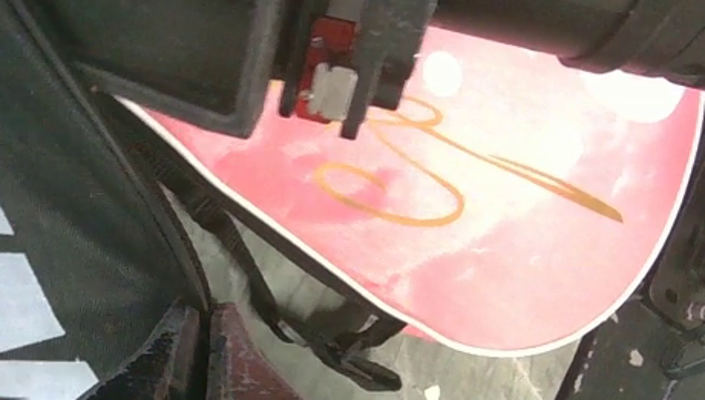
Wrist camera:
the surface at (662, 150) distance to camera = 14.0 inches
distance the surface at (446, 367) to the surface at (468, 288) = 2.1 inches
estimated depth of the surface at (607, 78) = 13.3 inches
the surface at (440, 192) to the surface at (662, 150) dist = 5.2 inches
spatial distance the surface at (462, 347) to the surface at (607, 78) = 5.7 inches
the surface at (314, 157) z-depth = 10.3 inches
